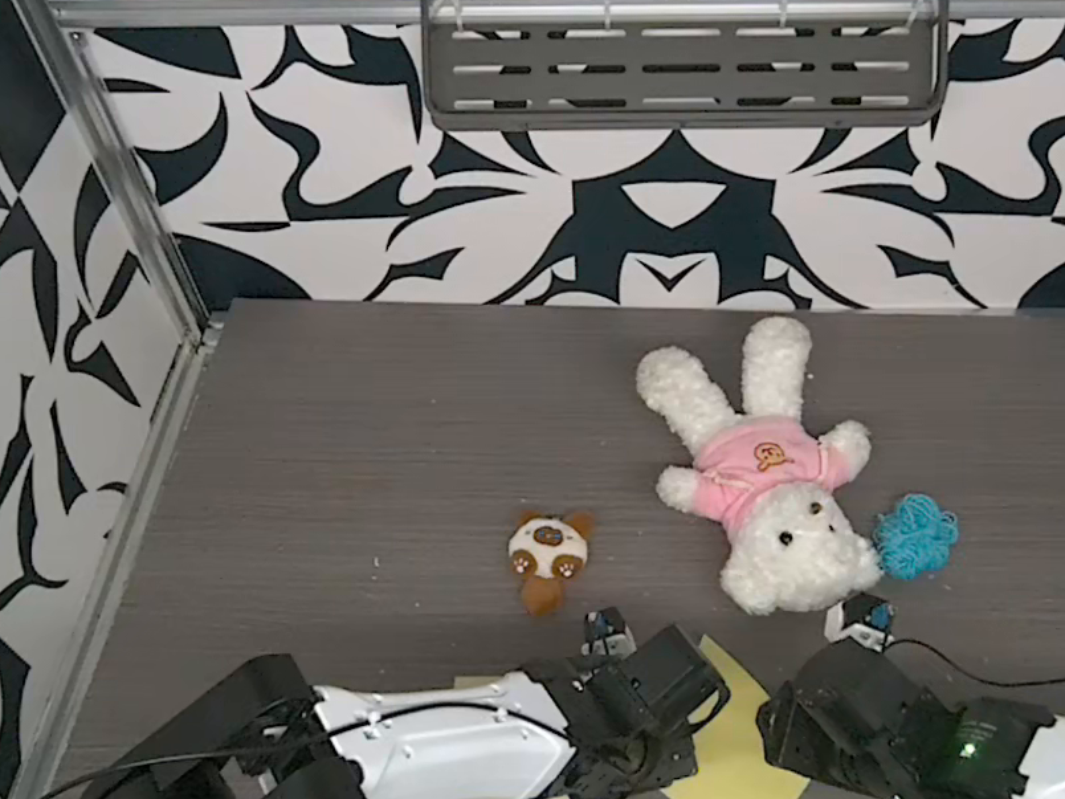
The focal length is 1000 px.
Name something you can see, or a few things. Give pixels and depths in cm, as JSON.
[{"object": "white plush bunny pink shirt", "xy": [778, 489], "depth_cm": 95.2}, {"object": "teal yarn bundle", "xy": [914, 538], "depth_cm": 99.8}, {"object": "small brown white plush toy", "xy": [545, 550], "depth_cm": 98.3}]
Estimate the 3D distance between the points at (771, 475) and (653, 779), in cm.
32.4
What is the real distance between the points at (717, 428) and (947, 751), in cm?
45.8
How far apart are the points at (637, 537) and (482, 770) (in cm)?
49.1
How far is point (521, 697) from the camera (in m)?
0.61
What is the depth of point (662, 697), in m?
0.69
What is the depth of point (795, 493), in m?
0.93
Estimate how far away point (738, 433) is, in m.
1.01
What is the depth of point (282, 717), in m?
0.49
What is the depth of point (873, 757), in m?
0.65
